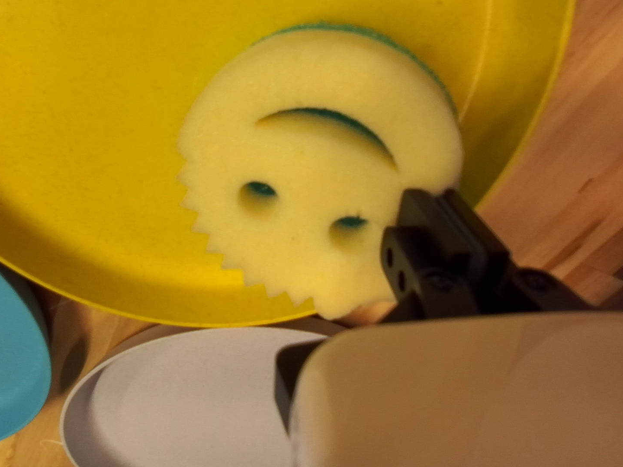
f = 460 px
will need to grip the pale yellow smiley sponge at [299, 164], how wide is it
Answer:
7.7 cm
